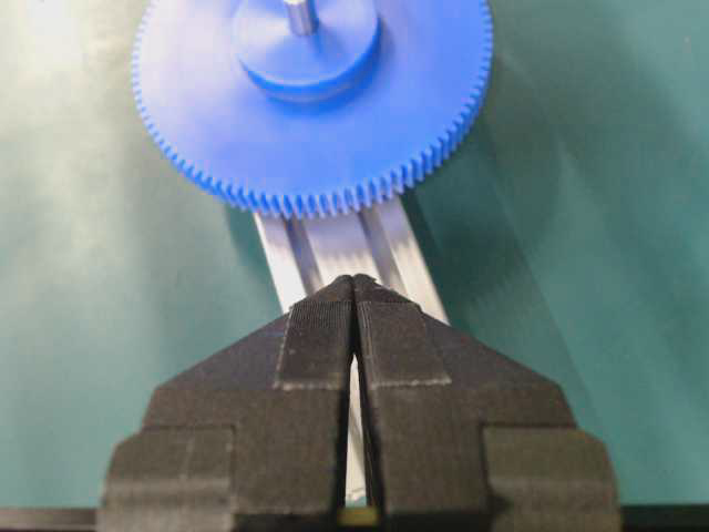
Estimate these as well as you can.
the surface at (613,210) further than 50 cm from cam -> No
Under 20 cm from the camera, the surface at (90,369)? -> No
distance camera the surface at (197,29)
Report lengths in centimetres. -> 30.2 cm
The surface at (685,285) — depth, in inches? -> 11.5 in
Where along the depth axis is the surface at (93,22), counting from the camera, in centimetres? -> 38.6 cm
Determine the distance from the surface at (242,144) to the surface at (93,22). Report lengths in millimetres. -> 166 mm
